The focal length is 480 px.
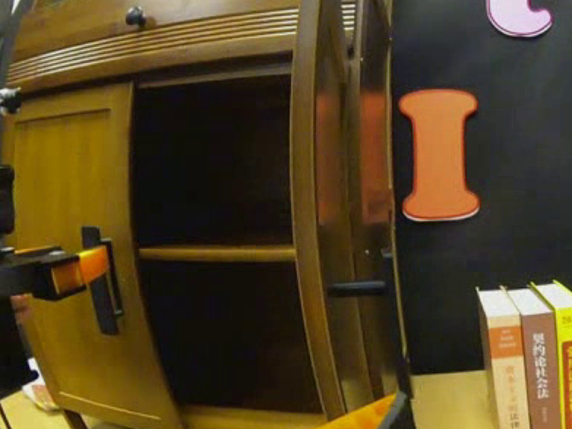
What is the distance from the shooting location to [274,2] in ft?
0.466

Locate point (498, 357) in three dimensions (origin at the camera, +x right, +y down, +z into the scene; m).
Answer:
(0.063, 0.054, 0.132)

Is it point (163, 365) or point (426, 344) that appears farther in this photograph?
point (426, 344)

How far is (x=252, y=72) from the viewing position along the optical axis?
14.7 cm

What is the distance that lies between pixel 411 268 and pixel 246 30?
18.9 cm

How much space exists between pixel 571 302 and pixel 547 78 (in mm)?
189

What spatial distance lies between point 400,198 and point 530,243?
8.5cm

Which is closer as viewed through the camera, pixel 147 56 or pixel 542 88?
pixel 147 56

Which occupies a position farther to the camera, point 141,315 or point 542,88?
point 542,88

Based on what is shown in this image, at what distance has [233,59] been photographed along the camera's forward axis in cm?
14.5

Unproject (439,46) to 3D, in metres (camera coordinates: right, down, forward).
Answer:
(0.090, -0.121, 0.267)

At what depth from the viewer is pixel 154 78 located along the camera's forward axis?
16.2 centimetres

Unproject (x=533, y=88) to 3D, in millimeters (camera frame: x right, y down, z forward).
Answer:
(147, -89, 247)

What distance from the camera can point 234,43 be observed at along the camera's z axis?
145 mm

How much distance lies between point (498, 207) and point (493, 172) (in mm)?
24

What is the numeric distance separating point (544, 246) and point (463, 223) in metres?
0.053

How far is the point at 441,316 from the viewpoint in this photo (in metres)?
0.269

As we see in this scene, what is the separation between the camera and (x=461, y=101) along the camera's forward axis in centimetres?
25.9

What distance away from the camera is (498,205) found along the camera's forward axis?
255 millimetres

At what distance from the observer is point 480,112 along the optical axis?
0.258 meters

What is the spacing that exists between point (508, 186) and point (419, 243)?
2.63 inches
